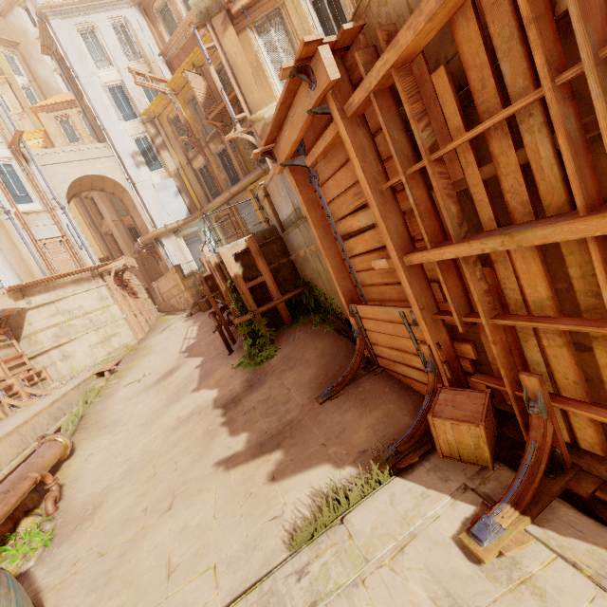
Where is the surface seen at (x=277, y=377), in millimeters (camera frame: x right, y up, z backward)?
(-614, -1729, -7141)

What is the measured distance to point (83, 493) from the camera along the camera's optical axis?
21.4ft

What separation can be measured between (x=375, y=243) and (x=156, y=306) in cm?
2544

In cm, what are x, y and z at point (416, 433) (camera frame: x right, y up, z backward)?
(151, -173, -403)

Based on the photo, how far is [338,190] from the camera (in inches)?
190

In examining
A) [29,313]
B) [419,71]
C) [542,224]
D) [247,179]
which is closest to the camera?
[542,224]

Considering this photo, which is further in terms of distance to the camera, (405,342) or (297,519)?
(405,342)

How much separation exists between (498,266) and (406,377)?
8.69 feet

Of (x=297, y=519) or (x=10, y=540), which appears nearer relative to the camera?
(x=297, y=519)

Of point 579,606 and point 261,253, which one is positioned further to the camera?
point 261,253

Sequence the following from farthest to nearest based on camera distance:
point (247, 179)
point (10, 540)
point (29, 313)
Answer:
point (247, 179) → point (29, 313) → point (10, 540)

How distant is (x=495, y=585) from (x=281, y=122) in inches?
230

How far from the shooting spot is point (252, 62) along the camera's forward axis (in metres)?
12.1

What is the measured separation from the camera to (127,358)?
1543 centimetres

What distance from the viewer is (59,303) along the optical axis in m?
16.0

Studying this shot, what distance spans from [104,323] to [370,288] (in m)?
17.2

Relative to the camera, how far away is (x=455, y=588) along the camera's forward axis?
265 cm

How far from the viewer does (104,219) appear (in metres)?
30.2

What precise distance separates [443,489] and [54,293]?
19411 millimetres

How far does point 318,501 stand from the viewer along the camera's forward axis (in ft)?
12.7

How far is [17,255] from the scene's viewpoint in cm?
1688

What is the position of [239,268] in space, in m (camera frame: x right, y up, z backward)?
(-1.78, 0.97, -8.46)

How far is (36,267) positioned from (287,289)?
1686cm
